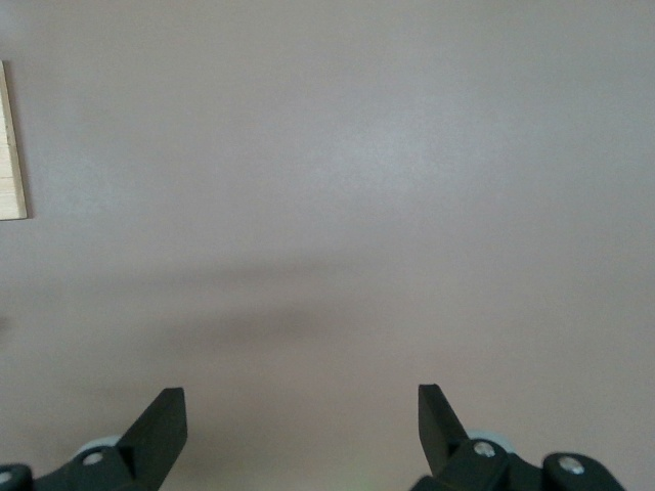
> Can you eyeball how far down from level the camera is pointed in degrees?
Approx. 83°
